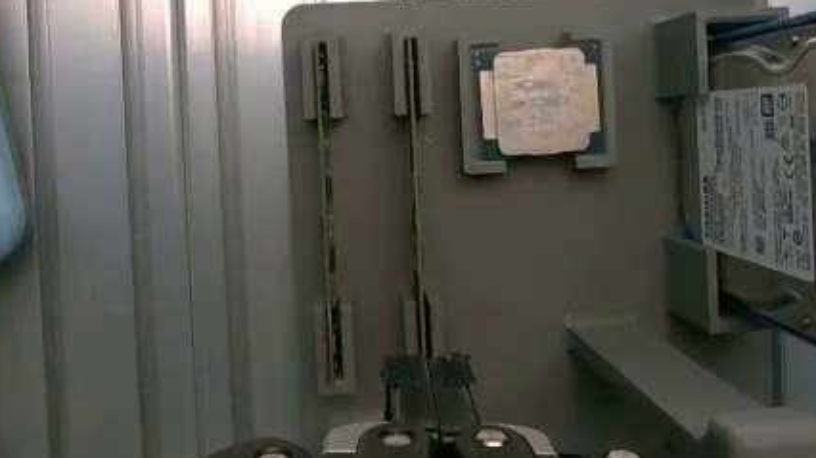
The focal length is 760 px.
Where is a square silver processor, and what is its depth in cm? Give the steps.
Pixel: (546, 89)
Edges: (538, 50), (543, 154)
Size in pixels = sqrt((543 - 538)**2 + (154 - 50)**2) = 104 px
Physical size ~ 4.3 cm
Distance from the camera = focal length * physical size / size in pixels = 760 * 4.3 / 104 = 31.4 cm
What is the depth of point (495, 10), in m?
0.324
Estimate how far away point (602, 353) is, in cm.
28.8
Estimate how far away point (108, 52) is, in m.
0.323
